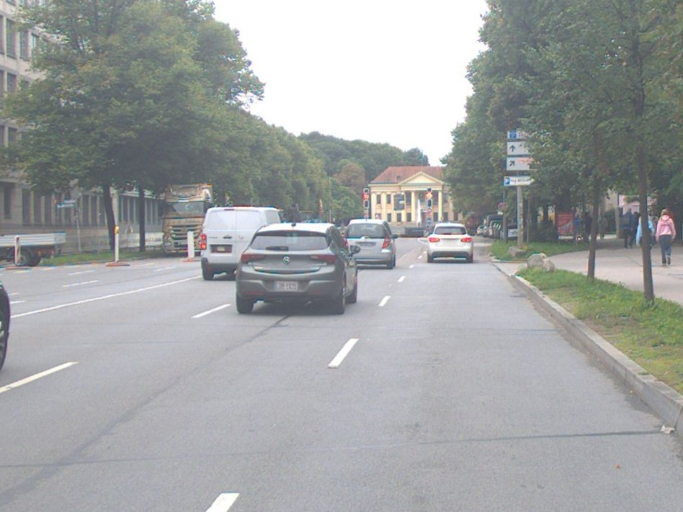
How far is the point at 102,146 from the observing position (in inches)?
2415

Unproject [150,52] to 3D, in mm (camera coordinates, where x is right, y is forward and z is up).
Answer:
(-10107, 63508, 10404)

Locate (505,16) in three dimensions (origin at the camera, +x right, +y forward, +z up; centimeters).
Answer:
(789, 5547, 1102)

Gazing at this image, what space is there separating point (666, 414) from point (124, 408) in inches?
170

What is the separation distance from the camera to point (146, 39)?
65170 millimetres

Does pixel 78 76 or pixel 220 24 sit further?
pixel 220 24

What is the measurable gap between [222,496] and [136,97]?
5523 centimetres

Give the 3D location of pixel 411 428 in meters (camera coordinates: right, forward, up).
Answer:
(0.52, 8.55, -1.21)

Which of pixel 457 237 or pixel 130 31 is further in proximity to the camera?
pixel 130 31

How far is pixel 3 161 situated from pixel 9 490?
6439 centimetres

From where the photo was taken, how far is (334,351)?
13.4 meters

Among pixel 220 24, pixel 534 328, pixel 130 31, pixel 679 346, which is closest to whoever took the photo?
pixel 679 346

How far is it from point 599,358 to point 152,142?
5553 centimetres

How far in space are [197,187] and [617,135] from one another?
5113cm

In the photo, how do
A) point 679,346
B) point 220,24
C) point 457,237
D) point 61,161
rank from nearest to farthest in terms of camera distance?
point 679,346
point 457,237
point 61,161
point 220,24

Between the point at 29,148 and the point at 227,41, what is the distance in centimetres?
2193

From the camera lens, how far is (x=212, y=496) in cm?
652

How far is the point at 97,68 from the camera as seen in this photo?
196 feet

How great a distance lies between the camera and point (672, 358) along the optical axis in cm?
1108

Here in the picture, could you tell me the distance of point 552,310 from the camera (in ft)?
62.7

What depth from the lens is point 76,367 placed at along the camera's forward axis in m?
12.2

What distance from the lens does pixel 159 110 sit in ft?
200
